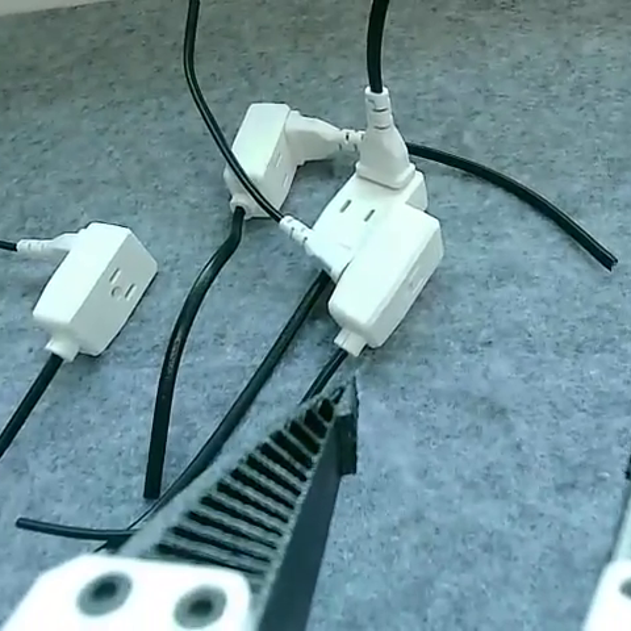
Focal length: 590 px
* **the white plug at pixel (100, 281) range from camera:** 23 centimeters
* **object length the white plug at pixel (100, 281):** 5 centimeters
